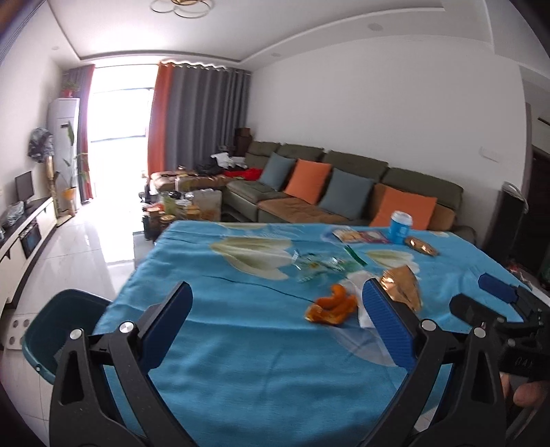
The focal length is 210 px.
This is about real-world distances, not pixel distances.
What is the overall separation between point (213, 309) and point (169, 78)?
4.009m

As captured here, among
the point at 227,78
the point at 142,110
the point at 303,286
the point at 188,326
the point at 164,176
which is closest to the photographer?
the point at 188,326

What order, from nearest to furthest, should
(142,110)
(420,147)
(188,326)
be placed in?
1. (188,326)
2. (420,147)
3. (142,110)

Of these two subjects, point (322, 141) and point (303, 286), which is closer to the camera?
point (303, 286)

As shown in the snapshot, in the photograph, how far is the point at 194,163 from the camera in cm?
360.3

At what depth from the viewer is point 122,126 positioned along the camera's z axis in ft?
8.856

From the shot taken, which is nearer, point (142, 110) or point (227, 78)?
point (142, 110)

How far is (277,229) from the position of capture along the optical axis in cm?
50.3

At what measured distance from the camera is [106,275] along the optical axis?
120.4 cm

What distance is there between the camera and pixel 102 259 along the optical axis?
1370 mm

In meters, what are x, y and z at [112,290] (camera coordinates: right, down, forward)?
(-1.163, 0.483, 1.092)

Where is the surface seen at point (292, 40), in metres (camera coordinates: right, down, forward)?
(0.197, -2.464, 2.069)

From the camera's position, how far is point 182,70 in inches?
109.45

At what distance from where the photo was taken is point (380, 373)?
0.167m

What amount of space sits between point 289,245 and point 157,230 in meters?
0.920

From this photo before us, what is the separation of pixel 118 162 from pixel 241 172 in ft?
7.884

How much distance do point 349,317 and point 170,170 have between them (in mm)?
3854

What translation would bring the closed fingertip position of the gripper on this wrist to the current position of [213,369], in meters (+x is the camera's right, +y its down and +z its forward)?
(-0.062, 0.109, 0.032)

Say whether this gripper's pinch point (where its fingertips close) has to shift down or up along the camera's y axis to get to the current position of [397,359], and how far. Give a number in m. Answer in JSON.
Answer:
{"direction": "down", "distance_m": 0.020}

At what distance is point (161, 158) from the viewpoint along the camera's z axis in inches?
124.87

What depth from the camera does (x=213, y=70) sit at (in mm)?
3120

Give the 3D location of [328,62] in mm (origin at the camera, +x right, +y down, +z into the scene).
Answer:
(673, -2114, 2150)

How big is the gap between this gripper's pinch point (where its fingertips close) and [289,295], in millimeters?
176

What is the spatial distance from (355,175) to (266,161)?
1.446 meters

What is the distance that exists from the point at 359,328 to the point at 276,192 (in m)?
2.060

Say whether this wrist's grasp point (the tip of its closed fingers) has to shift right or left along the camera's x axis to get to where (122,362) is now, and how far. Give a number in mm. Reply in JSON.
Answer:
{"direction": "left", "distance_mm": 47}

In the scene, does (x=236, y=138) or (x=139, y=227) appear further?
(x=236, y=138)
